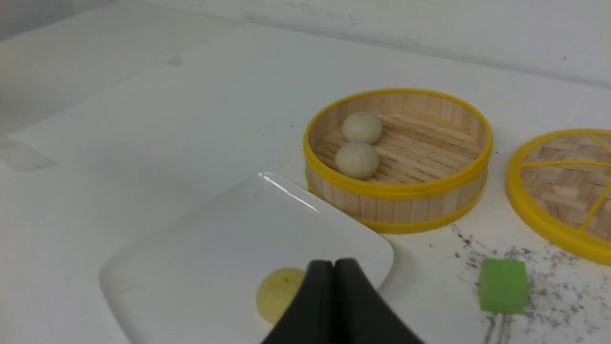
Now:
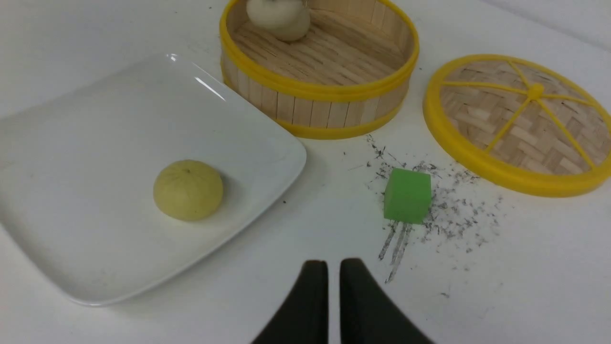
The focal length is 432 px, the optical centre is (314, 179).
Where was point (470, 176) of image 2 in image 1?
[568, 257]
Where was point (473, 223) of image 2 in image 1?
[579, 309]
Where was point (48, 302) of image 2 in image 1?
out of view
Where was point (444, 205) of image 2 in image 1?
[544, 291]
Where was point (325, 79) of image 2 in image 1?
[402, 176]
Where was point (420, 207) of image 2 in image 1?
[518, 296]
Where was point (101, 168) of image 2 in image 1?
[213, 281]
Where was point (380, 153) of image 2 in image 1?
[467, 242]
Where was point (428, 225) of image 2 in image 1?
[530, 315]
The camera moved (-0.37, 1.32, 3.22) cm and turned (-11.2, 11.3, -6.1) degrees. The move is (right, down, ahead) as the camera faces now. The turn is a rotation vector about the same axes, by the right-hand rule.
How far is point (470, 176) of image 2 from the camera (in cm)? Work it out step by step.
In image 1: (568, 257)
Lens distortion: small
Without the rotation = (568, 257) rotated by (11.2, -11.3, 6.1) degrees = (456, 188)
Shift in x = 456 − 470 = -14 px
Pixels from centre = 456 − 314 = 142 px
Depth = (focal length × move right − pixels from centre × move ahead) / shift = (432 × (-0.37) − 142 × 3.22) / (-14) = (-159.84 − 457.24) / (-14) = -617.08 / (-14) = 44.1 cm
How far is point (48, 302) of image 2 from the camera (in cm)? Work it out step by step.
In image 1: out of view, so can't triangulate
Depth ≈ 31.4 cm
